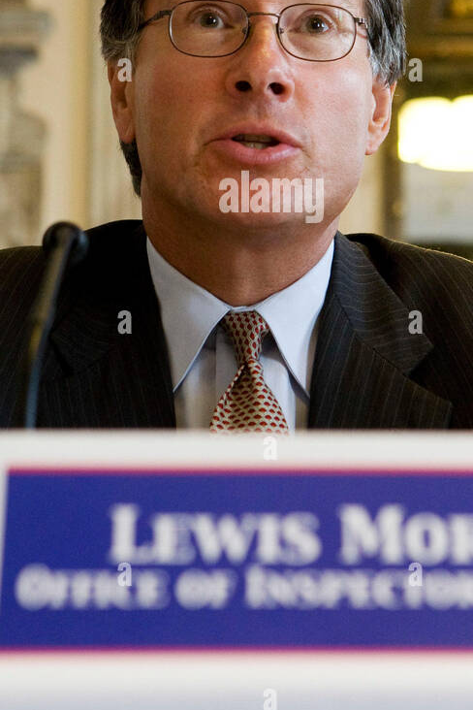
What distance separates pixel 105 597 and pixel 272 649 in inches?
3.7

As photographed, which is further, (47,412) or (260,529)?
(47,412)

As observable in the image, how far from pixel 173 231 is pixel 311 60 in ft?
0.86

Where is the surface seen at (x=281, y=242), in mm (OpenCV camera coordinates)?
(52, -129, 1616)

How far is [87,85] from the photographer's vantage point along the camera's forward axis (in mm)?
5500

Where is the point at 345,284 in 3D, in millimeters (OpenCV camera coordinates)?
(132, -85, 1711)

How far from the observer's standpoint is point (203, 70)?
5.27 ft

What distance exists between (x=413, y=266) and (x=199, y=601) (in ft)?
3.57

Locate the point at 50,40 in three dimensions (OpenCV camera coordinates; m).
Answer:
(-0.73, -1.24, 5.53)

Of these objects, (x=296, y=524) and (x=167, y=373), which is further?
(x=167, y=373)

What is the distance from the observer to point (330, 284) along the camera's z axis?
1.71 m

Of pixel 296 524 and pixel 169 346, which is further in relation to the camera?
pixel 169 346

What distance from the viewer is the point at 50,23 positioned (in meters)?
5.51

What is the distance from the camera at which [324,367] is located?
1561 millimetres

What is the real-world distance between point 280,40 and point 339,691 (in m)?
1.09

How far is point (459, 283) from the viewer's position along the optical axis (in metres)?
1.74

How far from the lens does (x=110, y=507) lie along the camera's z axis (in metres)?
0.80

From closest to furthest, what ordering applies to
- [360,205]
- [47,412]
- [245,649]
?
[245,649] → [47,412] → [360,205]

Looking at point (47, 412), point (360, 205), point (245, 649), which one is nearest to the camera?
point (245, 649)

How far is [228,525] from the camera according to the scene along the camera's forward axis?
0.79 m

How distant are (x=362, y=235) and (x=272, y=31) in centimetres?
40

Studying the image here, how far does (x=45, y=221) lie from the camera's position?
5496mm

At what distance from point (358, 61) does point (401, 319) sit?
32 cm
